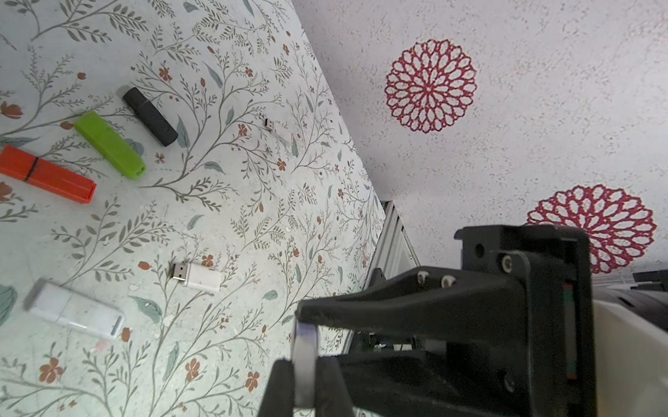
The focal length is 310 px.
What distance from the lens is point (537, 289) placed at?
0.379ft

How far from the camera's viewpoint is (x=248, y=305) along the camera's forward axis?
32.5 cm

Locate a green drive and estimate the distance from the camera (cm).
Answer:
(110, 145), 23.2 cm

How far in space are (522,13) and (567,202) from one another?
1.198 ft

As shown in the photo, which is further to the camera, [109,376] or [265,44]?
[265,44]

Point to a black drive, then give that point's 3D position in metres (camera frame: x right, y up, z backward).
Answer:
(149,116), at (-0.163, 0.076, -0.264)

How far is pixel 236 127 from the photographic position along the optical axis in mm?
361

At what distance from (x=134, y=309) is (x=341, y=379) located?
0.716 feet

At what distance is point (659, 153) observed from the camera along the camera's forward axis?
0.596m

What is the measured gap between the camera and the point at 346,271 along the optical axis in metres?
0.517

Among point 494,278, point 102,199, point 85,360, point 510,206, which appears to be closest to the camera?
point 494,278

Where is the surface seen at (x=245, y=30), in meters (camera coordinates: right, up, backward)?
(-0.123, 0.230, -0.416)

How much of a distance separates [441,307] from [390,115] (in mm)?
636

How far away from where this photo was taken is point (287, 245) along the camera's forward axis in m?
0.400

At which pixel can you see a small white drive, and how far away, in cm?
(196, 275), 27.2 cm

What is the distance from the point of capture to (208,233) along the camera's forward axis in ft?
0.989

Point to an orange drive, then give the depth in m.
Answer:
(44, 175), 0.194 m

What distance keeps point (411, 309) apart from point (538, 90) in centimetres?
63.7

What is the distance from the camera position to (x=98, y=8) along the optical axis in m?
0.250

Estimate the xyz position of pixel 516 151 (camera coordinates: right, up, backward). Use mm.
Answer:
(367, 110, -664)

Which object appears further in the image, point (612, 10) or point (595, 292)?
point (612, 10)
